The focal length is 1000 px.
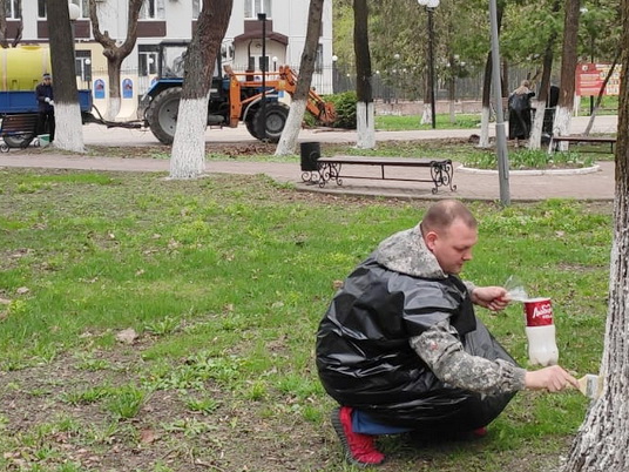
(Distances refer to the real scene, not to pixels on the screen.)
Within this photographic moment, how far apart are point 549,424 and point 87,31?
45072 mm

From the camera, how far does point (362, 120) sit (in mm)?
21312

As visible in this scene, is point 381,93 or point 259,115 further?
point 381,93

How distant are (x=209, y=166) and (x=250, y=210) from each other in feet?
20.0

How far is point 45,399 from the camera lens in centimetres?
485

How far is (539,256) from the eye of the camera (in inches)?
335

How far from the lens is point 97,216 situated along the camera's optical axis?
424 inches

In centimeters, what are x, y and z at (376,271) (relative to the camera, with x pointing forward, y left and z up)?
(375, -22, -13)

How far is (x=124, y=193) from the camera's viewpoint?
12.9 metres

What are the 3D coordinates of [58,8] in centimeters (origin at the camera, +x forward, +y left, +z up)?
(1964, 516, 457)

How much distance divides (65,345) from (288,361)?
138 cm

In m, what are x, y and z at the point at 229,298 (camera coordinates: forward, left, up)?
(6.89, 0.59, -0.43)

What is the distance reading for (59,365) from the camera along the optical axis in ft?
17.9

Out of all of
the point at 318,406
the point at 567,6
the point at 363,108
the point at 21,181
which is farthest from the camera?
the point at 363,108

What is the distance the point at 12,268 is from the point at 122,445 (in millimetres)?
4190

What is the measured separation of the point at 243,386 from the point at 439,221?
1.68 metres

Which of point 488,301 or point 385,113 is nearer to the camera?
point 488,301

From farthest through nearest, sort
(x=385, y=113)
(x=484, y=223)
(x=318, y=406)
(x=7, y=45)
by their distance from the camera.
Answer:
1. (x=385, y=113)
2. (x=7, y=45)
3. (x=484, y=223)
4. (x=318, y=406)

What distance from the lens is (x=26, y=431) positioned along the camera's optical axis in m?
4.42

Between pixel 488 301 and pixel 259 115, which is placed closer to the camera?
pixel 488 301

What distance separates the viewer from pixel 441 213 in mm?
3688

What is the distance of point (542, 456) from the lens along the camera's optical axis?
3.95 meters

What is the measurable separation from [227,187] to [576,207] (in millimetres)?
4617
